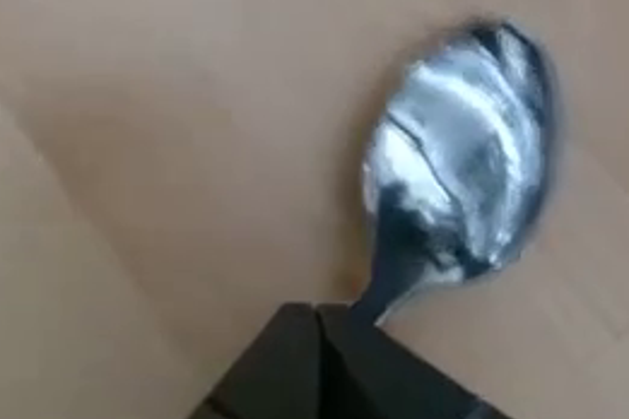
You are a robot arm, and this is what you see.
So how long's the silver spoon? 0.037 m.
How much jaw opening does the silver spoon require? 0.025 m.
